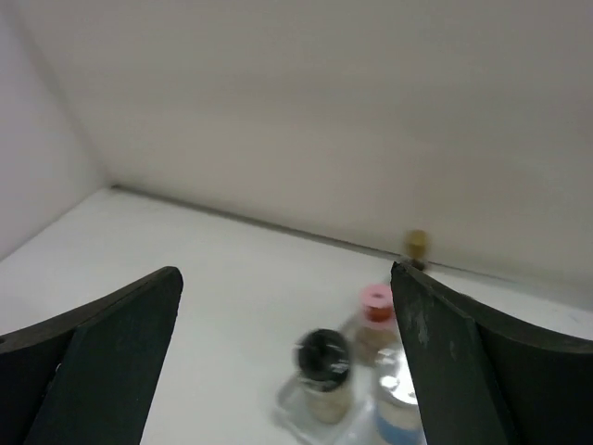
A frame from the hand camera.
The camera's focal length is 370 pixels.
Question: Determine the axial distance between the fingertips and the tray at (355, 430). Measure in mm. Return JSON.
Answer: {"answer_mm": 7}

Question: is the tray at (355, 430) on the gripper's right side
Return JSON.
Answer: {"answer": true}

